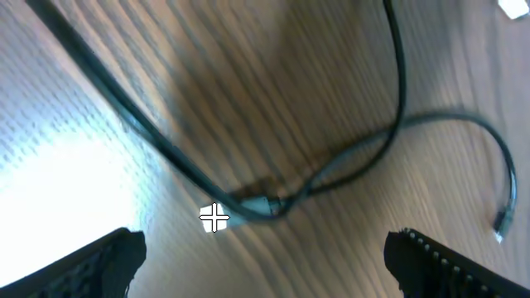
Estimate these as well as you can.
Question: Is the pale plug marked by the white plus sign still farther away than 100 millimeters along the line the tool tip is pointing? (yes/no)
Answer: no

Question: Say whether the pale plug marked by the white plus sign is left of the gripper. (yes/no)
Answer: yes

